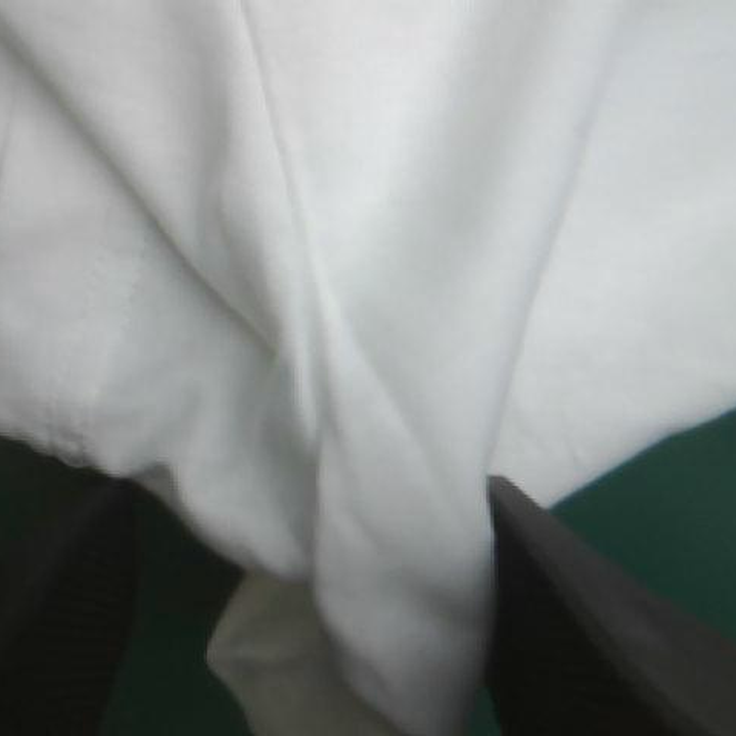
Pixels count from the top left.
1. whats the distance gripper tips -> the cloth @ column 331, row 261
Estimated at 4.4 centimeters.
